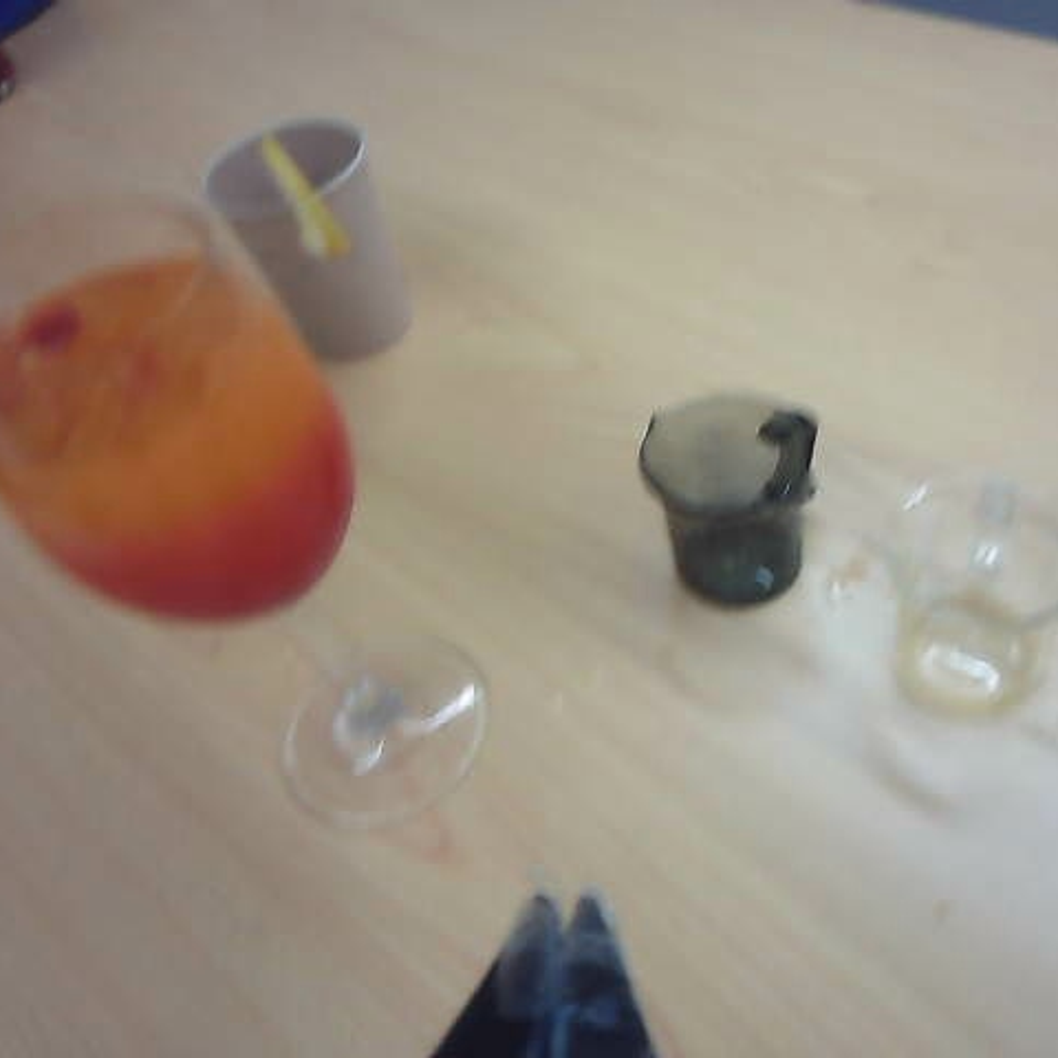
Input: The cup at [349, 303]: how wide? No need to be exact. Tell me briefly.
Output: Just about 0.06 meters.
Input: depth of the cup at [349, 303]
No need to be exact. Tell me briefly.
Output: Depth: 0.47 meters.
